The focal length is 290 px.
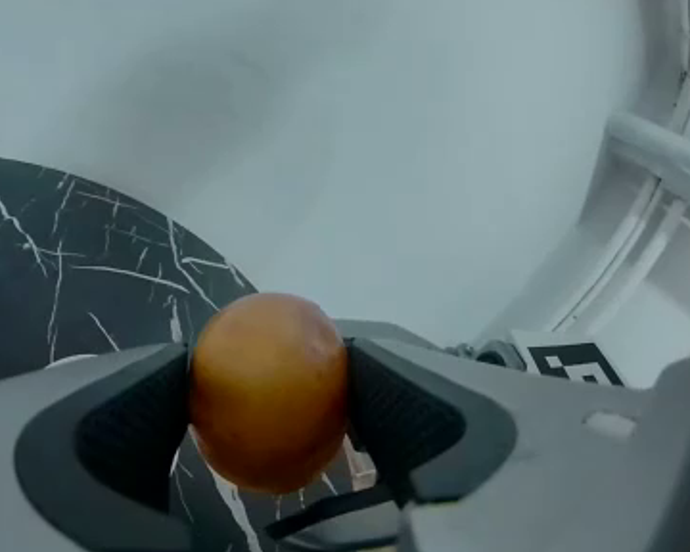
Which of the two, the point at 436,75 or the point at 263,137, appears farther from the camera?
the point at 436,75

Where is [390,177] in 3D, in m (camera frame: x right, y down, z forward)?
(0.128, -0.259, 0.758)

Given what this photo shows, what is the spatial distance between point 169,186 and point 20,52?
0.42 meters

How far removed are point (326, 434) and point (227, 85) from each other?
0.58 meters

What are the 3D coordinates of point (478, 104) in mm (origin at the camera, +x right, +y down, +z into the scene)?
(414, -467, 739)

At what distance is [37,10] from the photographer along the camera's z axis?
17.1cm

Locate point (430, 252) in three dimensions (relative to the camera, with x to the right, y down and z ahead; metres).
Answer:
(0.294, -0.075, 1.020)

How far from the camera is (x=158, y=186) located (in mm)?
505

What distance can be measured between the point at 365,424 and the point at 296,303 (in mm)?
54

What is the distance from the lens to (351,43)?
1.598 ft

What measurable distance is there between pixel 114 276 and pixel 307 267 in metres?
0.55

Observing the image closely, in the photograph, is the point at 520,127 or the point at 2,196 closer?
the point at 2,196

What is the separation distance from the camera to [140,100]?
0.39 metres

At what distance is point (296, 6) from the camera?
392 mm

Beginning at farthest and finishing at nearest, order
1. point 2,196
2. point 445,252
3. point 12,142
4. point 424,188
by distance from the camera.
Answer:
point 445,252, point 424,188, point 12,142, point 2,196

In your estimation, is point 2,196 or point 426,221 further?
point 426,221

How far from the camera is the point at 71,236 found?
11.78 inches

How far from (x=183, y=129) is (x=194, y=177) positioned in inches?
4.27

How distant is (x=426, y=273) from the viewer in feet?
3.55

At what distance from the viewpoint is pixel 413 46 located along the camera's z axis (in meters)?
0.55

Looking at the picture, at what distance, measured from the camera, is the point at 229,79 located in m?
0.44

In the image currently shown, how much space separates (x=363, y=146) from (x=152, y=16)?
0.55m

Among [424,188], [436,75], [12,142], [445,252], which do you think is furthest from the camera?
[445,252]
